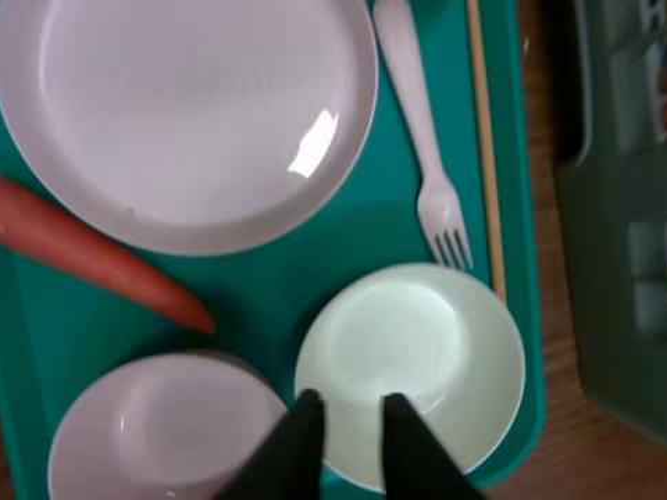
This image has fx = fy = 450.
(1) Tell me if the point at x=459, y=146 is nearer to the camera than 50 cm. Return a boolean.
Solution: true
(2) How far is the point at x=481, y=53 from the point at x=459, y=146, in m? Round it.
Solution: Roughly 0.05 m.
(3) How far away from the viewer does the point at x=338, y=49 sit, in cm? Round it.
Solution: Roughly 25 cm from the viewpoint.
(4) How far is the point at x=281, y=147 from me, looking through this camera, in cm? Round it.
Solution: Looks like 25 cm.
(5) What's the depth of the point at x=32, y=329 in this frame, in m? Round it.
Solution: Close to 0.25 m.
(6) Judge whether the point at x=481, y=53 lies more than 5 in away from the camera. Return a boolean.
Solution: true
